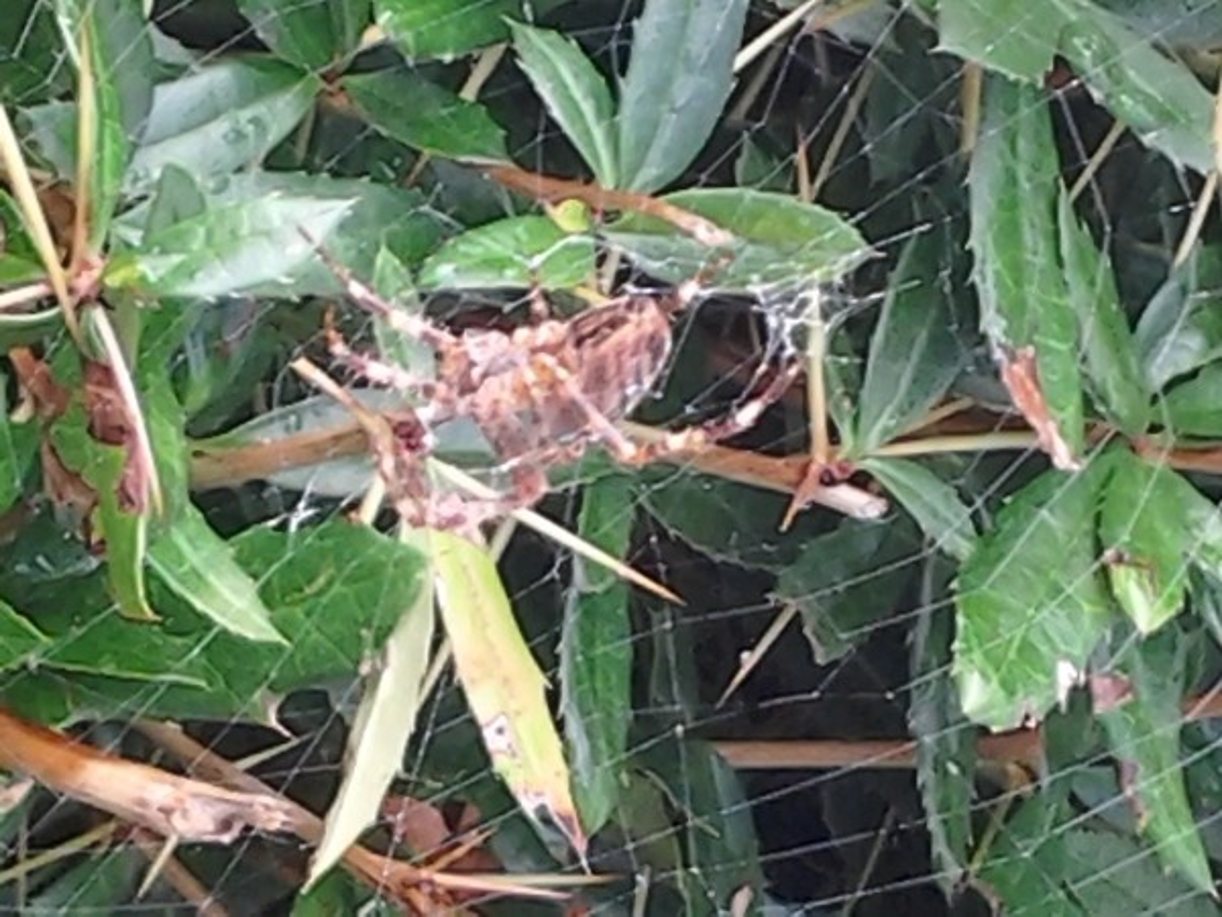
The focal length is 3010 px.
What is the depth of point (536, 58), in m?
0.26
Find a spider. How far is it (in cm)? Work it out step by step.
Pixel: (532, 394)
Edge pixels: (373, 439), (797, 365)
Span in the image = sqrt((797 - 373)^2 + (439 - 365)^2) = 430 px
Real span ≈ 3.7 cm
Depth = focal length * real span / span in the image = 3010 * 3.7 / 430 = 25.9 cm
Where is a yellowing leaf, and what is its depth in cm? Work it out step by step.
Pixel: (379, 732)
Edge pixels: (310, 885), (430, 589)
Span in the image = sqrt((430 - 310)^2 + (885 - 589)^2) = 319 px
Real span ≈ 2.8 cm
Depth = focal length * real span / span in the image = 3010 * 2.8 / 319 = 26.4 cm
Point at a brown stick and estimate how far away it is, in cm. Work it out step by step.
Pixel: (609, 200)
Edge pixels: (483, 168), (732, 235)
Span in the image = sqrt((732 - 483)^2 + (235 - 168)^2) = 258 px
Real span ≈ 2.2 cm
Depth = focal length * real span / span in the image = 3010 * 2.2 / 258 = 25.7 cm
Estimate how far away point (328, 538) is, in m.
0.26
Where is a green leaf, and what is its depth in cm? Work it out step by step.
Pixel: (1025, 257)
Edge pixels: (996, 78), (1062, 465)
Span in the image = sqrt((1062 - 996)^2 + (465 - 78)^2) = 393 px
Real span ≈ 3.5 cm
Depth = focal length * real span / span in the image = 3010 * 3.5 / 393 = 26.8 cm
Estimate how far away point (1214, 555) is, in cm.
27.3
